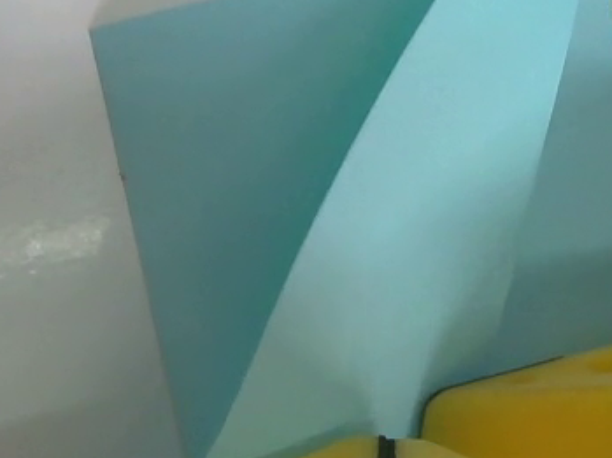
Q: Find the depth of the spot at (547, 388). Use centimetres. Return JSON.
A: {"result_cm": 8.7}
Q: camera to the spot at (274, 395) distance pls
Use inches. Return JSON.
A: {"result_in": 3.4}
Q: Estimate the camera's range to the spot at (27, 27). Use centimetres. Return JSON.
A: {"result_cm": 10.6}
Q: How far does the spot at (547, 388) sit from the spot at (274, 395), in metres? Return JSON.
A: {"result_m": 0.035}
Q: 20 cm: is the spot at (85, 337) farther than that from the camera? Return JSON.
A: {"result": false}
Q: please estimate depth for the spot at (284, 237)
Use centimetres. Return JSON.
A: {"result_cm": 12.4}
